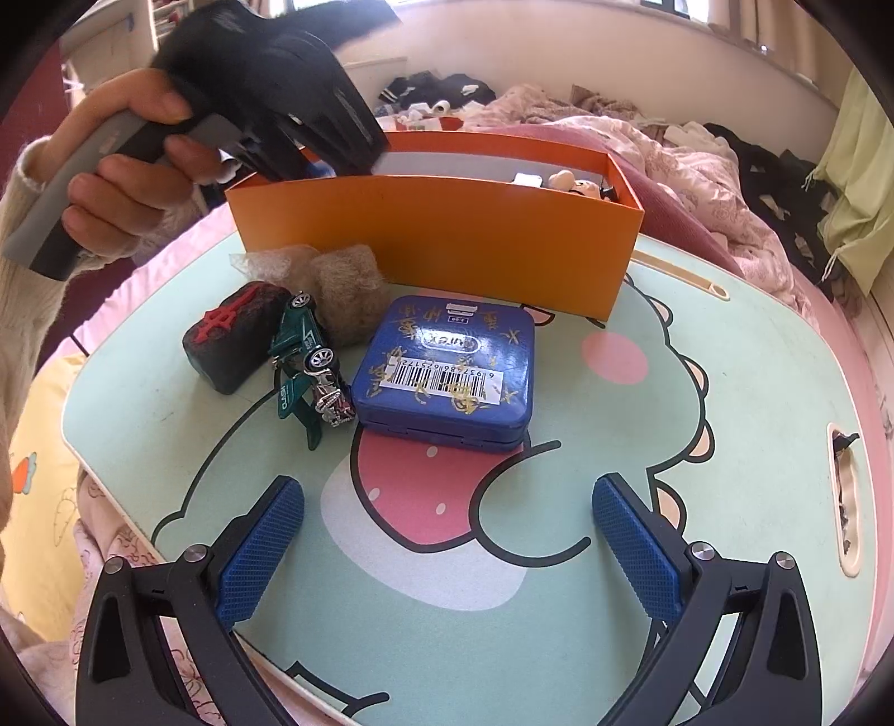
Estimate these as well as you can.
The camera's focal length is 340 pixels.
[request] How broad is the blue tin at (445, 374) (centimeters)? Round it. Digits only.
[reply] 6
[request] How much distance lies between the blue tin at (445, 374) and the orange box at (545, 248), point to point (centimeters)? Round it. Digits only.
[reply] 8
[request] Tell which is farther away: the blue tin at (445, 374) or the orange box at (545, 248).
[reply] orange box
